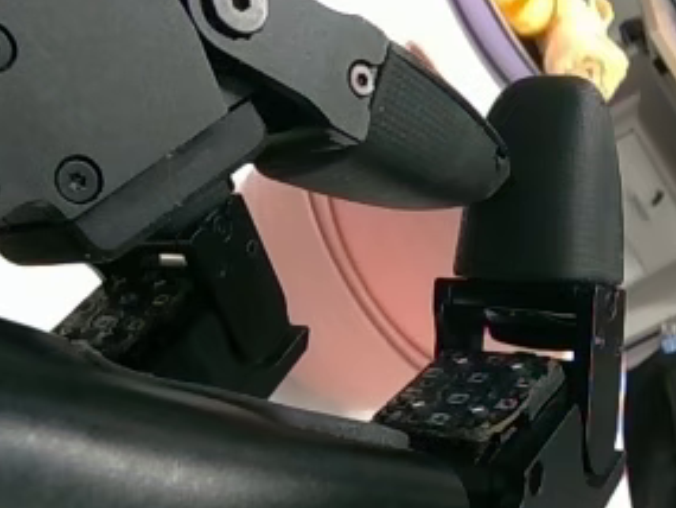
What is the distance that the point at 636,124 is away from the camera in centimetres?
185.8

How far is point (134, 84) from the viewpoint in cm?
8.5

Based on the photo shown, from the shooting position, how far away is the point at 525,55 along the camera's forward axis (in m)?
0.74

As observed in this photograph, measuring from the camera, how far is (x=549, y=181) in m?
0.14

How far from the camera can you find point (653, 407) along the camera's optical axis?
107.4 cm

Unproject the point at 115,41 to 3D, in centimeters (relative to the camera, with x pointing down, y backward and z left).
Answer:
(-1.8, -8.4, 1.9)

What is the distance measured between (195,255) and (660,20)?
1855 millimetres

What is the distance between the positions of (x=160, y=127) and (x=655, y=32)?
1.79 metres

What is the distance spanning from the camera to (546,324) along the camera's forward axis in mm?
134

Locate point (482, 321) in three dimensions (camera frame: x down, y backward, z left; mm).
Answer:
(10, -138, -22)

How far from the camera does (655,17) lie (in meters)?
1.75

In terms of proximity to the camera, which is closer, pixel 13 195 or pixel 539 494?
pixel 13 195

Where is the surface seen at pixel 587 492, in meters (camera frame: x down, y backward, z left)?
(0.034, -0.129, -0.035)

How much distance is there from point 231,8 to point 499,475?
0.06 metres

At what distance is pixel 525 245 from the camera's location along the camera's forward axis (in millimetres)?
134

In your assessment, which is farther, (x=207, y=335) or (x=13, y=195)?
(x=207, y=335)

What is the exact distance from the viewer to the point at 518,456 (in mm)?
114

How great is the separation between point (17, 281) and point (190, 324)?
0.16 metres

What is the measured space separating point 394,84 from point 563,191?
0.127 ft

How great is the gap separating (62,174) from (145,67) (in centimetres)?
1.2
